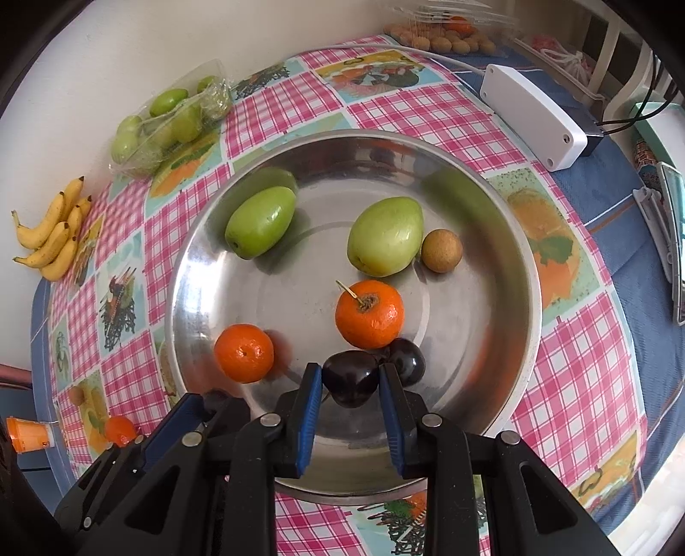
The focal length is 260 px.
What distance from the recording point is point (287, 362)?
16.5 cm

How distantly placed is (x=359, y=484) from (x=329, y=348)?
85 mm

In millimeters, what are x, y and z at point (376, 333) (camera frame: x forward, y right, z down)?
(129, 15, 16)

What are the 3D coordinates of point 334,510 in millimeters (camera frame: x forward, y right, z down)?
(137, -9, 142)

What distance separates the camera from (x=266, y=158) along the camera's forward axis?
164 mm

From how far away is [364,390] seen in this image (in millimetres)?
118

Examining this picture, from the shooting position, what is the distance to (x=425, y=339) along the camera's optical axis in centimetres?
15.3

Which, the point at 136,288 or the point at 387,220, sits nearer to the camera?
the point at 387,220

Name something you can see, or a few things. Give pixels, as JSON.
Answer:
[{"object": "checked tablecloth", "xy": [573, 363]}]

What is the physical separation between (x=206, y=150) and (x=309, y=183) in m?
0.15

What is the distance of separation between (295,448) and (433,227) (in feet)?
0.50

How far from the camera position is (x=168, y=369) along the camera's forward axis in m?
0.18

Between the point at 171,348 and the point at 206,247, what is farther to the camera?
the point at 206,247

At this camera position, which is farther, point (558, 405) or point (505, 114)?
point (505, 114)

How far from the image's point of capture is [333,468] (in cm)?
13.2

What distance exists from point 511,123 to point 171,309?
0.33 m

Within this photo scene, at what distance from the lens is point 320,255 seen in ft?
0.58

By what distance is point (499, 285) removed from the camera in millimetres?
138
